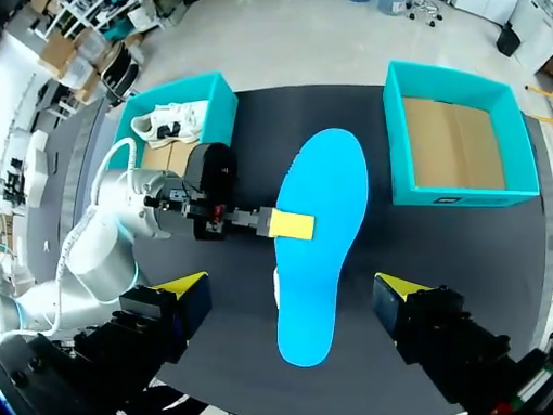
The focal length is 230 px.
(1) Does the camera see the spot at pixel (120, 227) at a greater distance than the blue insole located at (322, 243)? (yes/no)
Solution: Yes
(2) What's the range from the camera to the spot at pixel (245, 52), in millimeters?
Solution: About 1619 mm
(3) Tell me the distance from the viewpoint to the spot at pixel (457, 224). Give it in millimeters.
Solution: About 415 mm
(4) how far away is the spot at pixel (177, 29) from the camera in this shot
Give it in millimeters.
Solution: About 2008 mm
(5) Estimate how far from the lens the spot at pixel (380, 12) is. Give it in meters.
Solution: About 1.375 m
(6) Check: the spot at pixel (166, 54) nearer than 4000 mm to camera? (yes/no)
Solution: Yes
